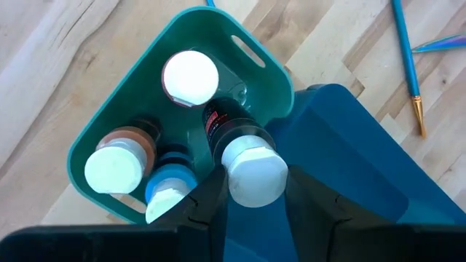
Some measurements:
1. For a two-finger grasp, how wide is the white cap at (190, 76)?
2.7 cm
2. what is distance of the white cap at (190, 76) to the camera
11.5 cm
